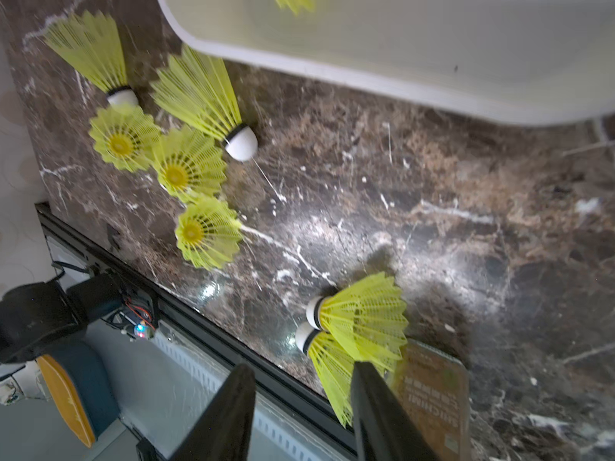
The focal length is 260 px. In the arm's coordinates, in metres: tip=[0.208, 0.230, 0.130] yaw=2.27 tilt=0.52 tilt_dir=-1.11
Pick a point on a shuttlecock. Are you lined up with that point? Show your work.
Shuttlecock: pixel (193, 88)
Spot straight below the gripper: (385, 249)
Error right in the image ≈ -0.136 m
Error up in the image ≈ 0.105 m
Image right, in the arm's axes = (cos(yaw), sin(yaw)) = (cos(2.27), sin(2.27)) = (-0.644, 0.765)
Image up, in the arm's axes = (-sin(yaw), cos(yaw)) = (-0.765, -0.644)
Move = error right × image right + error up × image up = -0.136 × (-0.644, 0.765) + 0.105 × (-0.765, -0.644) = (0.007, -0.172) m
Goal = tip + move = (0.208, 0.230) + (0.007, -0.172) = (0.215, 0.058) m
Length of the move = √(0.007² + (-0.172)²) = 0.172 m
Lined up (within 0.02 m)? 0.172 ≥ 0.02, so no
